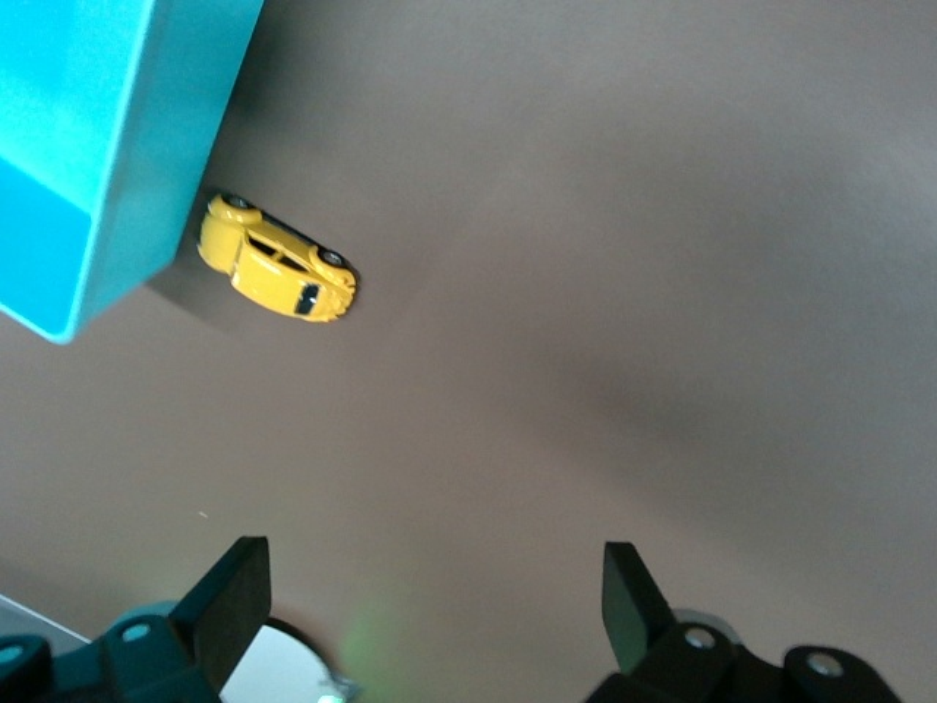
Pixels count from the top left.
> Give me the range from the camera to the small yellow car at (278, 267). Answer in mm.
Somewhere near 347 millimeters.
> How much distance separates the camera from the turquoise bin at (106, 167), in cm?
26.0 centimeters.
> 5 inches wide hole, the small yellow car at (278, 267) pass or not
yes
